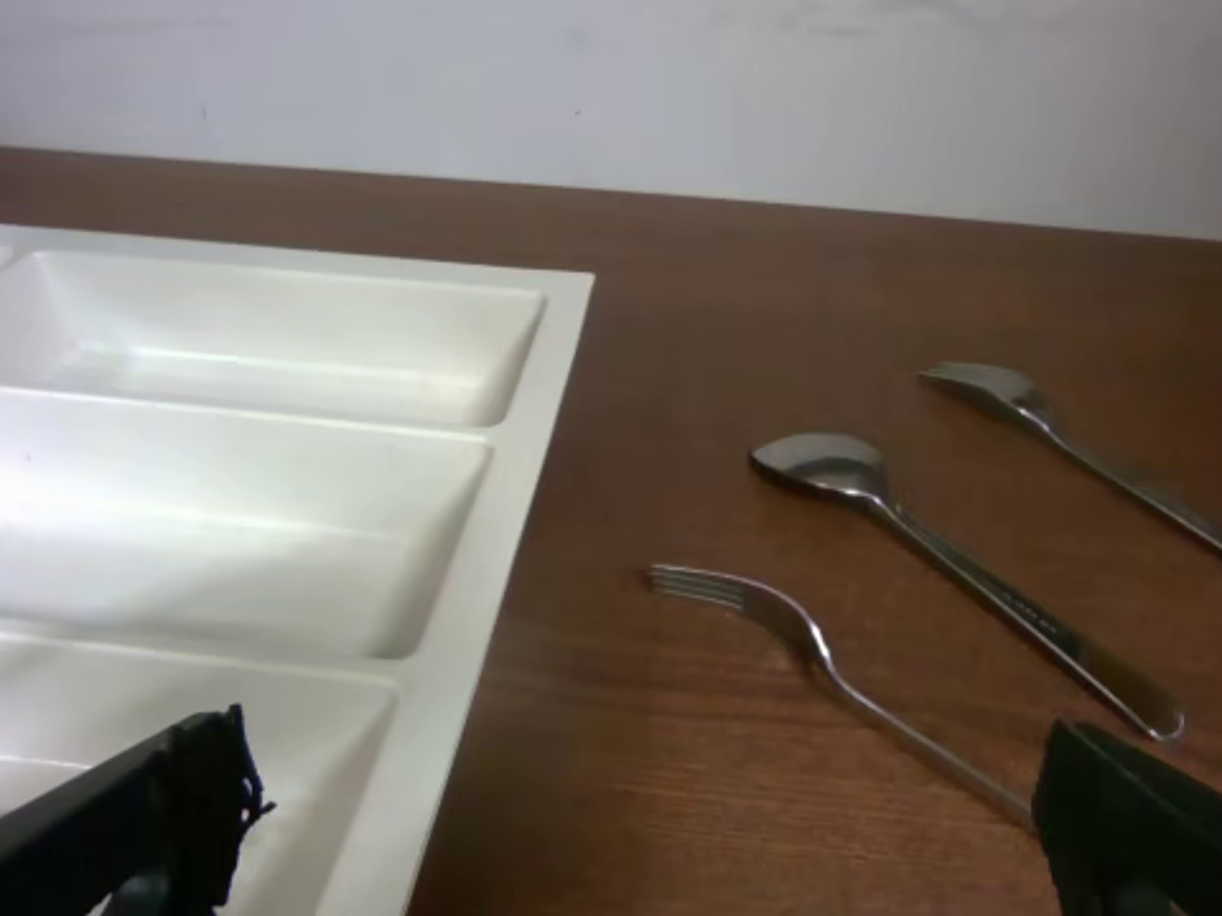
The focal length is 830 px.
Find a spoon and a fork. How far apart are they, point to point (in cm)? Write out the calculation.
Spoon: pixel (828, 466), depth ≈ 35.1 cm
Fork: pixel (991, 385), depth ≈ 40.3 cm
Gap in the image plane ≈ 10.0 cm
Depth gap = 40.3 - 35.1 = 5.2 cm
Straight-line distance = √(gap in the image plane² + depth gap²) = √(10.0² + 5.2²) = 11.3 cm
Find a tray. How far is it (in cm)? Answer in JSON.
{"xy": [189, 449], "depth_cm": 30.9}
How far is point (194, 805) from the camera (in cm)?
8.4
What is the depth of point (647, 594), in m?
0.308
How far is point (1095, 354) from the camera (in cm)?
45.0
